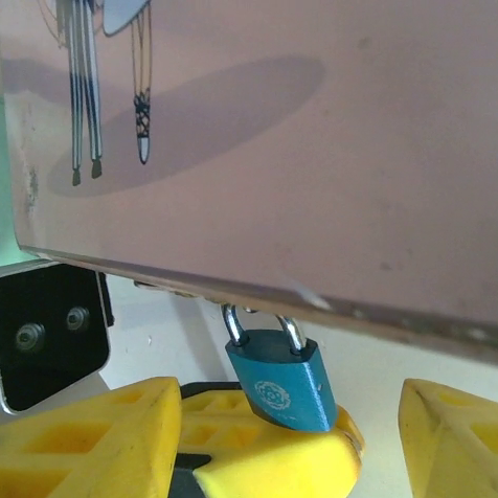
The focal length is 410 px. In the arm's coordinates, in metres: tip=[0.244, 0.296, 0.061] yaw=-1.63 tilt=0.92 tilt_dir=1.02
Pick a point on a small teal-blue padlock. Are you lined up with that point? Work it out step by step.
Small teal-blue padlock: pixel (278, 365)
Spot straight below the gripper: (412, 352)
Error right in the image ≈ -0.003 m
Error up in the image ≈ 0.007 m, ignoring height (the point only appears below the landing spot because of the viewpoint)
Image right, in the arm's axes = (cos(yaw), sin(yaw)) = (cos(-1.63), sin(-1.63)) = (-0.059, -0.998)
Image up, in the arm's axes = (-sin(yaw), cos(yaw)) = (0.998, -0.059)
Move = error right × image right + error up × image up = -0.003 × (-0.059, -0.998) + 0.007 × (0.998, -0.059) = (0.007, 0.003) m
Goal = tip + move = (0.244, 0.296) + (0.007, 0.003) = (0.251, 0.299) m
Length of the move = √(0.007² + 0.003²) = 0.008 m
Lined up (within 0.02 m)? 0.008 < 0.02, so yes
